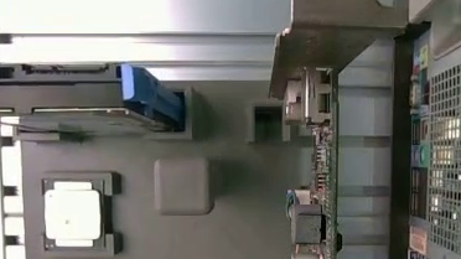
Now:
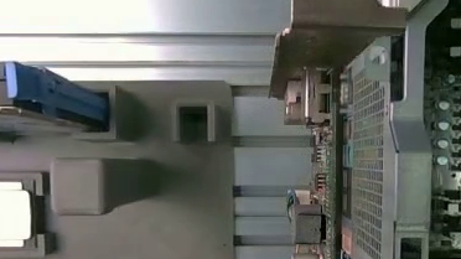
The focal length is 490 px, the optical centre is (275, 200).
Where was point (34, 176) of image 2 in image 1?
[103, 176]
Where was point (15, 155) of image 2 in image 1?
[84, 155]
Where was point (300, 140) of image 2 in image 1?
[366, 140]
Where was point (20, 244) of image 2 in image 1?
[89, 244]
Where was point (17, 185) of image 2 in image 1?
[87, 185]
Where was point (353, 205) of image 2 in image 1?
[429, 204]
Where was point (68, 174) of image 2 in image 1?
[174, 173]
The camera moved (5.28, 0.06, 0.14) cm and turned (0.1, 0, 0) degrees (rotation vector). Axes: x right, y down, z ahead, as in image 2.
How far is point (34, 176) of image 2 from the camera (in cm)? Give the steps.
In image 1: (103, 176)
Lens distortion: small
With the camera's turn undone = (103, 176) rotated by (-0.1, 0, 0) degrees = (103, 177)
Disparity in x = 103 − 34 = 69 px
Pixels from centre = 103 − 275 = -172 px
Depth = (focal length × move right − pixels from centre × move ahead) / disparity = (490 × 5.28 − (-172) × 0.14) / 69 = (2587.2 − (-24.08)) / 69 = 2611.28 / 69 = 37.8 cm
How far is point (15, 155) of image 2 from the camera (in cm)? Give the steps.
In image 1: (84, 155)
Lens distortion: small
With the camera's turn undone = (84, 155) rotated by (-0.1, 0, 0) degrees = (84, 156)
Disparity in x = 84 − 15 = 69 px
Pixels from centre = 84 − 275 = -191 px
Depth = (focal length × move right − pixels from centre × move ahead) / disparity = (490 × 5.28 − (-191) × 0.14) / 69 = (2587.2 − (-26.74)) / 69 = 2613.94 / 69 = 37.9 cm
